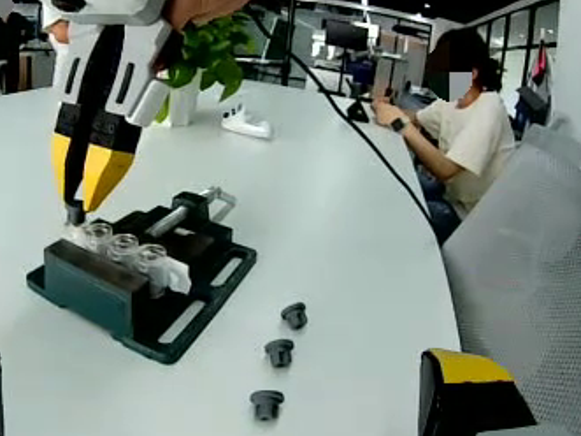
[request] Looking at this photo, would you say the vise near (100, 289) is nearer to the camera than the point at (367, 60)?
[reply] Yes.
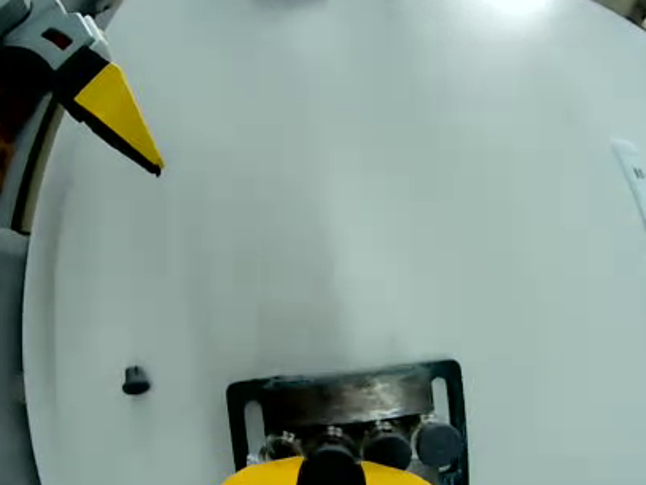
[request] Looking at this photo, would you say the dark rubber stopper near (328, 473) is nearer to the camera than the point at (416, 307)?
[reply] Yes.
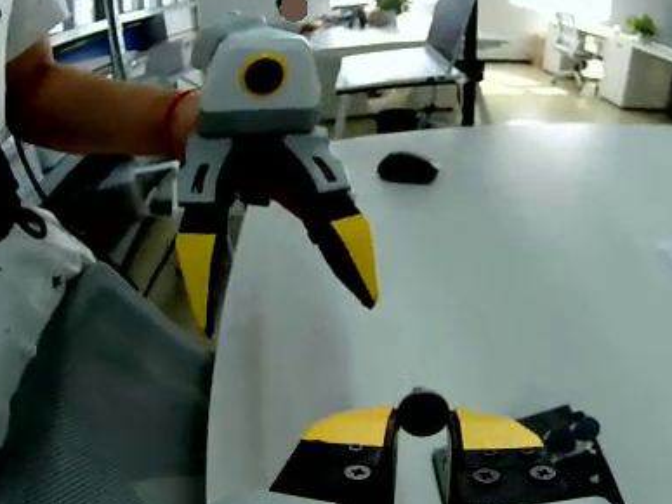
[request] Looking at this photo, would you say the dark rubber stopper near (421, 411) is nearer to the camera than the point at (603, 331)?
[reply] Yes.
